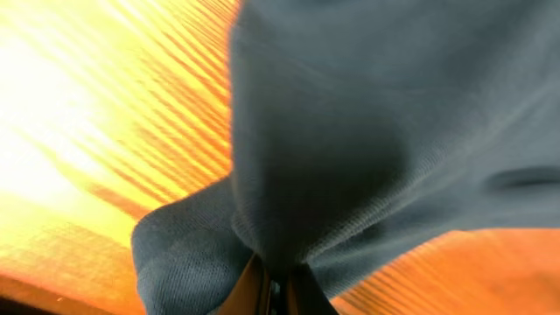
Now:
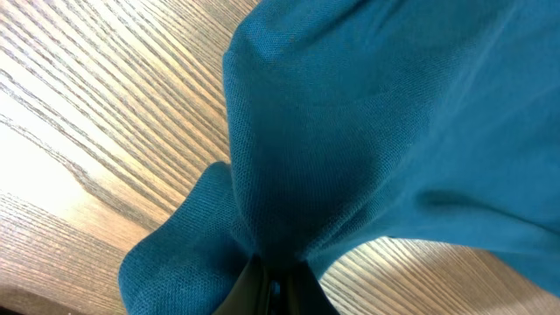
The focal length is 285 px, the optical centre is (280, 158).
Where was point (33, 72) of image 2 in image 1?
out of view
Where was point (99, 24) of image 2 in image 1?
out of view
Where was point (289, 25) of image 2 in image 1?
out of view
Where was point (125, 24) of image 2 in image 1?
out of view
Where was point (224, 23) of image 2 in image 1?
out of view
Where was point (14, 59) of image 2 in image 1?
out of view
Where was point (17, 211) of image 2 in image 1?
out of view
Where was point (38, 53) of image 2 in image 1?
out of view
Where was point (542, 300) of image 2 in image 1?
out of view
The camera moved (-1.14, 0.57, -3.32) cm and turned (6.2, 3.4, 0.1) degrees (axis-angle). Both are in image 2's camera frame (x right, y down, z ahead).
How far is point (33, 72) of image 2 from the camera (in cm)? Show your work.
Same point in image 1: out of view, so can't triangulate
Depth ≈ 17.3 cm
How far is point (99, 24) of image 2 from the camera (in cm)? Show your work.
Same point in image 1: out of view, so can't triangulate
Depth ≈ 17.4 cm
